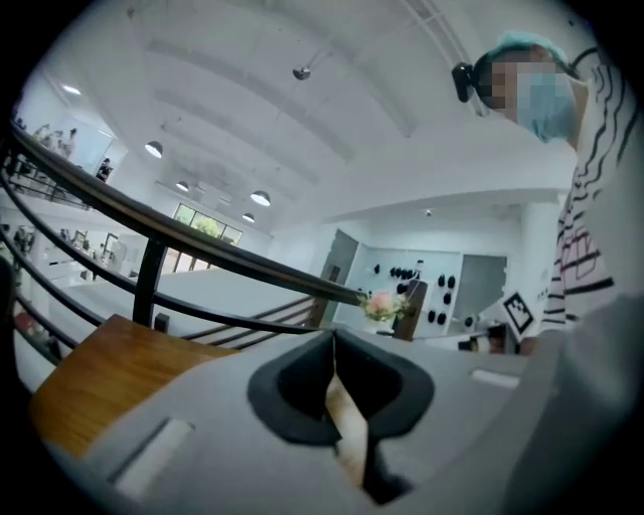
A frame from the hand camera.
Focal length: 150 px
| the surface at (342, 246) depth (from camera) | 4117 millimetres |
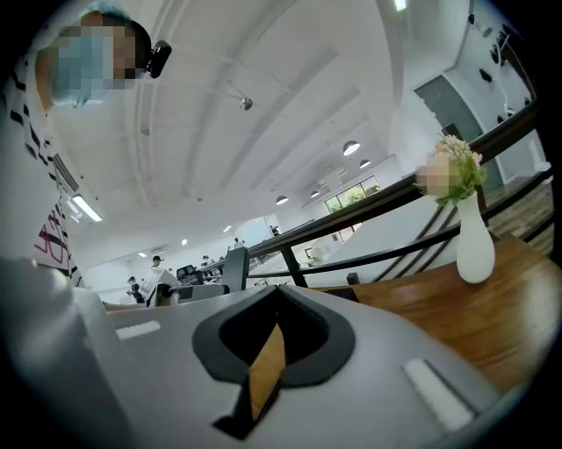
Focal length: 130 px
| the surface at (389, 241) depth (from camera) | 1445 millimetres |
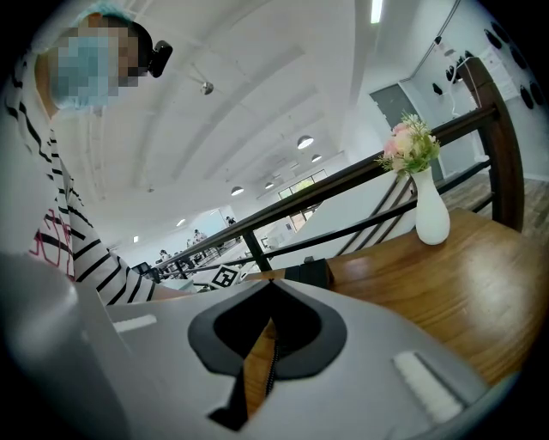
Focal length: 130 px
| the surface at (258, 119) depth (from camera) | 3367 millimetres |
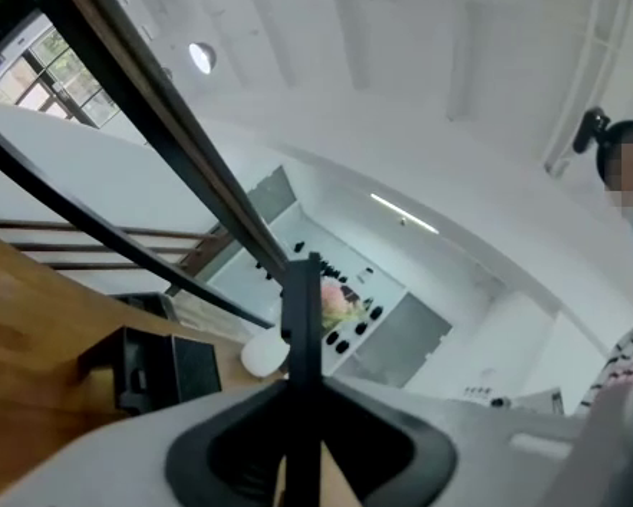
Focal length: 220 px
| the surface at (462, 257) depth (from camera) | 3339 millimetres |
